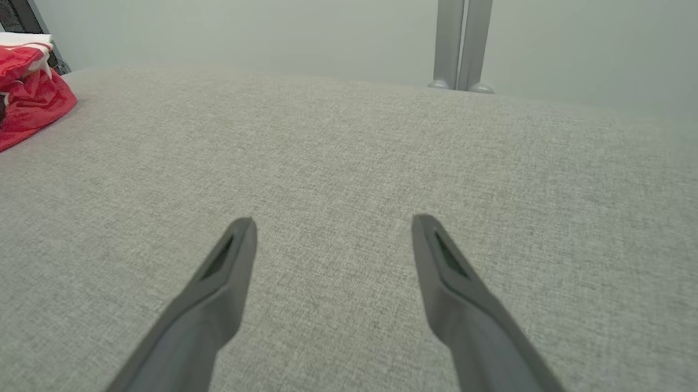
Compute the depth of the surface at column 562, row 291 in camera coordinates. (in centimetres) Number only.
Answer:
15.4
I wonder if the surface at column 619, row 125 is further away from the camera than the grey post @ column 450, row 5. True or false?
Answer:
False
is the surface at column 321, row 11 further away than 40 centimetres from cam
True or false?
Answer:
True
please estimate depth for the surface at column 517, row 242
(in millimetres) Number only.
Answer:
175
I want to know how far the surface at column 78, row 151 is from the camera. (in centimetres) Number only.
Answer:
27.1
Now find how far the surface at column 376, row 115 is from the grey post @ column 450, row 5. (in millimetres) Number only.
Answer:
381
